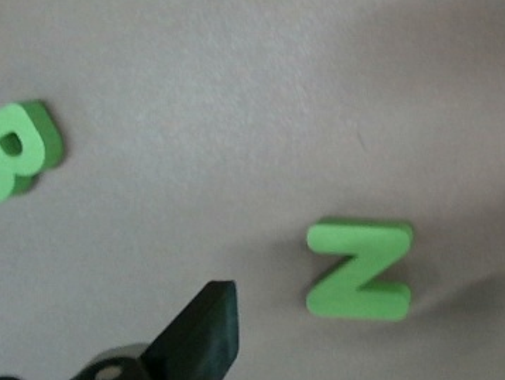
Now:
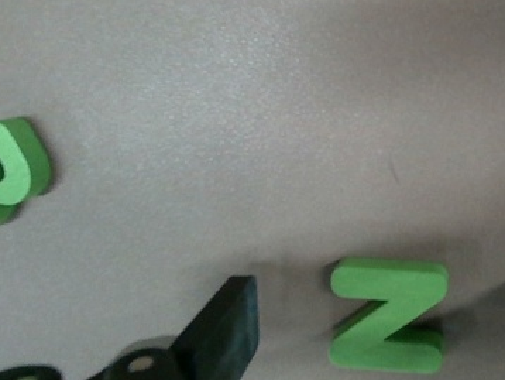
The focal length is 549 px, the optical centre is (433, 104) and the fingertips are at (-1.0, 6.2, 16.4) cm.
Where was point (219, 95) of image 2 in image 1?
[207, 76]
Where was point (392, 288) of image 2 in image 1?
[361, 244]
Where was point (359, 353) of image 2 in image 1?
[333, 303]
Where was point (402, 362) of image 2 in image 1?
[372, 310]
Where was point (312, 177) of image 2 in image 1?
[291, 146]
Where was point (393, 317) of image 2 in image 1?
[362, 270]
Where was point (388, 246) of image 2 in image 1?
[359, 207]
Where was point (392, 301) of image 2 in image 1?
[361, 256]
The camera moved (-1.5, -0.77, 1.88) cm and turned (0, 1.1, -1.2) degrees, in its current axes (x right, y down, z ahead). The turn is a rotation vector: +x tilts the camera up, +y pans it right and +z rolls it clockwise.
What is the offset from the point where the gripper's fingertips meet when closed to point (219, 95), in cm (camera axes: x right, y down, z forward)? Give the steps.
Same point in image 1: (207, 76)
Lens distortion: small
Corrected for the turn = (207, 76) rotated by (0, -1.1, 1.2) degrees = (195, 71)
Parallax in x = 195 - 219 = -24 px
Pixels from centre = 195 - 433 = -238 px
Depth = (focal length * move right - pixels from centre * move ahead) / parallax = (549 * (-1.5) - (-238) * 1.88) / (-24) = (-823.5 - (-447.44)) / (-24) = -376.06 / (-24) = 15.7 cm
Right of the camera = (x - centre x) * depth / focal length = (219 - 433) * 15.7 / 549 = -6.1 cm
Down from the camera = (y - centre y) * depth / focal length = (95 - 104) * 15.7 / 549 = -0.3 cm
Offset = (right, down, depth) - fingertips = (-6.1, -0.3, 15.7) - (-1.0, 6.2, 16.4) = (-5.1, -6.5, -0.7) cm
Between the fingers? no
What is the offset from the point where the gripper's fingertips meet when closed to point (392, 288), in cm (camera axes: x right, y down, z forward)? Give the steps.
Same point in image 1: (361, 244)
Lens distortion: small
Corrected for the turn = (361, 244) rotated by (0, -1.1, 1.2) degrees = (347, 243)
Parallax in x = 347 - 392 = -45 px
Pixels from centre = 347 - 433 = -86 px
Depth = (focal length * move right - pixels from centre * move ahead) / parallax = (549 * (-1.5) - (-86) * 1.88) / (-45) = (-823.5 - (-161.68)) / (-45) = -661.82 / (-45) = 14.7 cm
Right of the camera = (x - centre x) * depth / focal length = (392 - 433) * 14.7 / 549 = -1.1 cm
Down from the camera = (y - centre y) * depth / focal length = (288 - 104) * 14.7 / 549 = 4.9 cm
Offset = (right, down, depth) - fingertips = (-1.1, 4.9, 14.7) - (-1.0, 6.2, 16.4) = (-0.1, -1.3, -1.7) cm
Between the fingers? maybe
